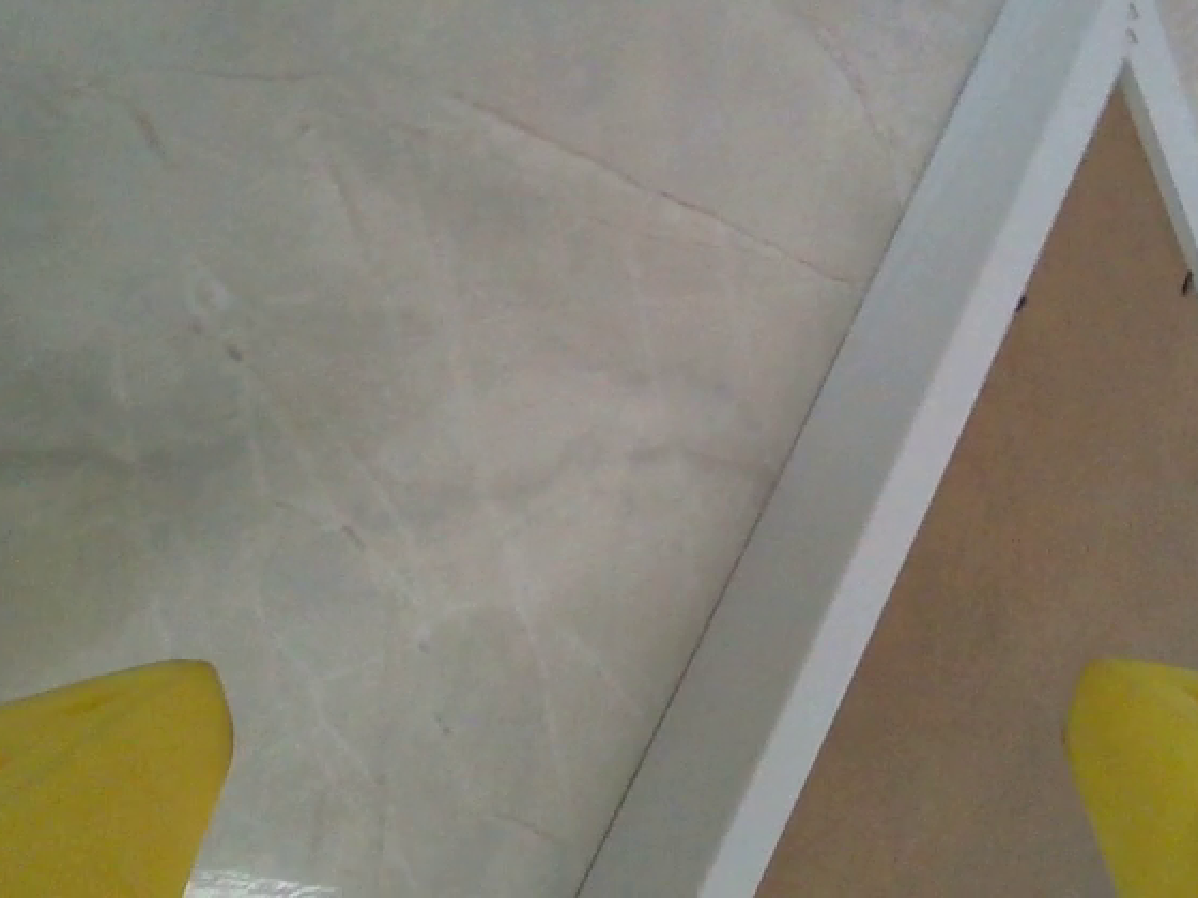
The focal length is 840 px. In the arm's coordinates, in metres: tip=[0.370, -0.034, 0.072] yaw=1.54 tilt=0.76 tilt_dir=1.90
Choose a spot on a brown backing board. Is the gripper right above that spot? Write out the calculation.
Brown backing board: at (1102, 518)
Spot straight below the gripper: (423, 563)
Error right in the image: about 0.214 m
Error up in the image: about -0.041 m (as if seen from straight overhead; perspective puts the point's pixel above the landing spot)
Image right, in the arm's axes = (cos(yaw), sin(yaw)) = (cos(1.54), sin(1.54)) = (0.031, 1.000)
Image up, in the arm's axes = (-sin(yaw), cos(yaw)) = (-1.000, 0.031)
Move = error right * image right + error up * image up = 0.214 * (0.031, 1.000) + (-0.041) * (-1.000, 0.031) = (0.048, 0.213) m
Goal = tip + move = (0.370, -0.034) + (0.048, 0.213) = (0.418, 0.179) m
Length of the move = sqrt(0.048^2 + 0.213^2) = 0.218 m
Lined up (within 0.02 m)? 0.218 >= 0.02, so no
